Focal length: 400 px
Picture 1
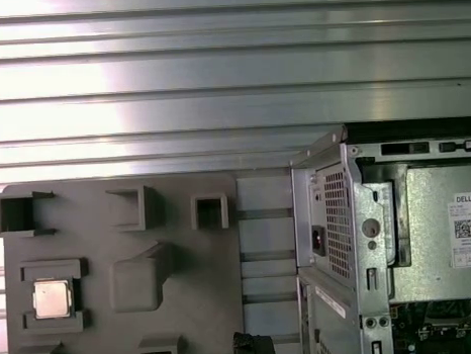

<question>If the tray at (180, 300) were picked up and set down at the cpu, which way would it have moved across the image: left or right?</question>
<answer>Left.</answer>
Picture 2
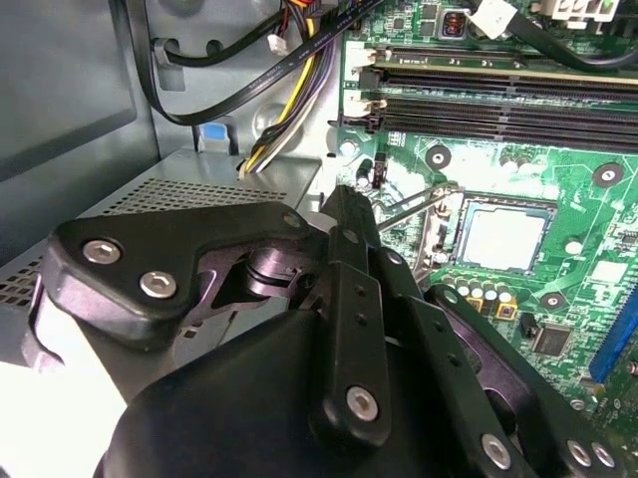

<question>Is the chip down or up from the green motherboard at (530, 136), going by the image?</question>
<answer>Down.</answer>
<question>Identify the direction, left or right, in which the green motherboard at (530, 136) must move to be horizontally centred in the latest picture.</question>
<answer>Left.</answer>
